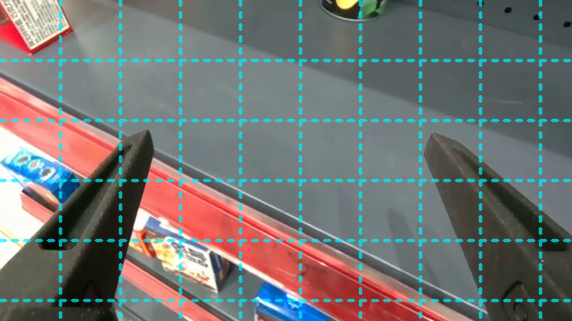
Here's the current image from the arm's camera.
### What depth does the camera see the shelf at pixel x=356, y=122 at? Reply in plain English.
From the look of it, the shelf at pixel x=356, y=122 is 29.0 cm from the camera.

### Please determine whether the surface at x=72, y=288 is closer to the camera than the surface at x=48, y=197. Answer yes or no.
Yes.

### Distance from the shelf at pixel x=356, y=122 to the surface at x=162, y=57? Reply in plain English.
The segment joining the surface at x=162, y=57 and the shelf at pixel x=356, y=122 has a length of 18.5 cm.

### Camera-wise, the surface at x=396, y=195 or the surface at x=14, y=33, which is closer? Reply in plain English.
Between the surface at x=396, y=195 and the surface at x=14, y=33, the one closer to the camera is the surface at x=396, y=195.

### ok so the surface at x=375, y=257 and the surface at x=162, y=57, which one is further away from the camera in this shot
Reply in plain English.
From the camera's viewpoint, the farther of the surface at x=375, y=257 and the surface at x=162, y=57 is the surface at x=162, y=57.

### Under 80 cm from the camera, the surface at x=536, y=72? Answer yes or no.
Yes.

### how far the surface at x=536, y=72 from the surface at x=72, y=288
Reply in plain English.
The surface at x=536, y=72 and the surface at x=72, y=288 are 39.9 cm apart.

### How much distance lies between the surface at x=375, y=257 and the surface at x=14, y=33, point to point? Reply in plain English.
The Euclidean distance from the surface at x=375, y=257 to the surface at x=14, y=33 measures 35.2 cm.

